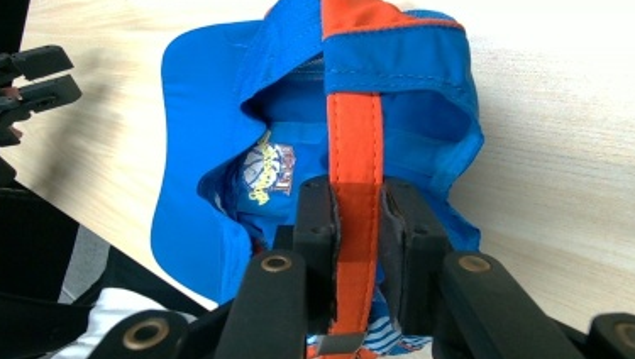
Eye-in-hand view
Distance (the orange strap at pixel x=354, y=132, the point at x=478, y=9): 12 cm.
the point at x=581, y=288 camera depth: 14 cm.
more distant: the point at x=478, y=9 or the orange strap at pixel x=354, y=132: The point at x=478, y=9.
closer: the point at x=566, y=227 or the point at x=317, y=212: The point at x=317, y=212.
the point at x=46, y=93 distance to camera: 31 cm.
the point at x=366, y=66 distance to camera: 10 cm.
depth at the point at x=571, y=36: 15 cm.
